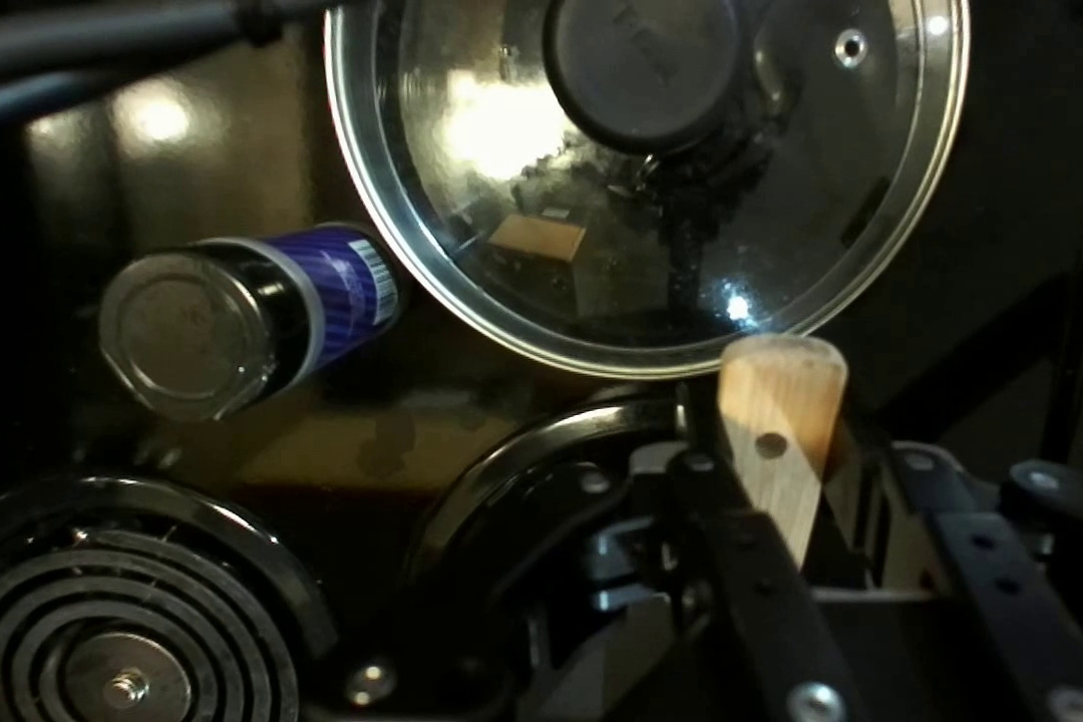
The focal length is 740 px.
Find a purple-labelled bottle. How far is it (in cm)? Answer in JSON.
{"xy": [235, 312], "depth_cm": 18.3}
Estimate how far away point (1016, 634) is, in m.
0.08
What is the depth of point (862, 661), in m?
0.09
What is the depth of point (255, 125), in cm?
27.9
